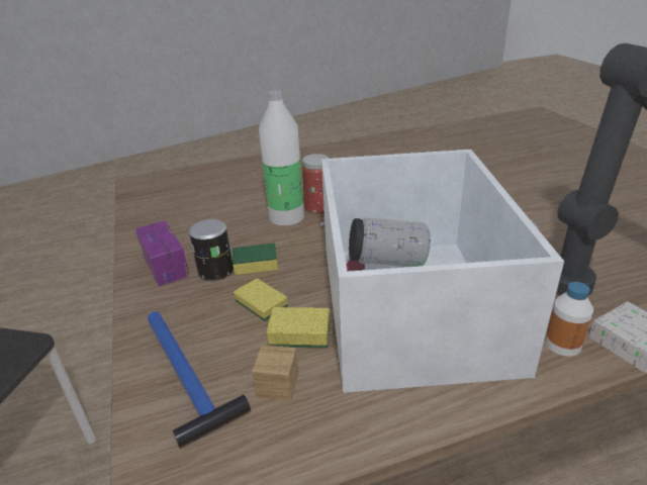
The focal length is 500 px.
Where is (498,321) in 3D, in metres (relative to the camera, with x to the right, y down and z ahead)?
(0.250, 0.113, 0.717)

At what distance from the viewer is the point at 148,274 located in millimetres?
1071

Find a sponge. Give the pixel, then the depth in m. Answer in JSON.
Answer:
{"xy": [298, 327], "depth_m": 0.853}

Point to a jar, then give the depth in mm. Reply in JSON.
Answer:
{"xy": [389, 241], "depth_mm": 894}

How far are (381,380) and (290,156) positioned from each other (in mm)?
571

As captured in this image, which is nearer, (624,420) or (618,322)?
(618,322)

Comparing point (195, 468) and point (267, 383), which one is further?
point (267, 383)

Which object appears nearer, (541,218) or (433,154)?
(433,154)

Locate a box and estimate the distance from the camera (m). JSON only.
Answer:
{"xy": [163, 253], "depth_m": 1.005}

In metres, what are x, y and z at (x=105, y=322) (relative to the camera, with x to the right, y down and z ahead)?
(-0.966, 0.356, 2.225)

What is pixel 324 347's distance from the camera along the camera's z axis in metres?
0.856

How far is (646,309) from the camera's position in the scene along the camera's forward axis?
90.5 cm

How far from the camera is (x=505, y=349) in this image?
747mm

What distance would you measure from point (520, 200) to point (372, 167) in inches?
19.22

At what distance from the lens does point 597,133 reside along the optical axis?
0.817 metres

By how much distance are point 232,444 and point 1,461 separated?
4.587 ft

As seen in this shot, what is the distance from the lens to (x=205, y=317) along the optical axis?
941mm

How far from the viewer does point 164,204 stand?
1345 mm

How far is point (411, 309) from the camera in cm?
69.5

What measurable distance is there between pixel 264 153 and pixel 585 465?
1.360 metres
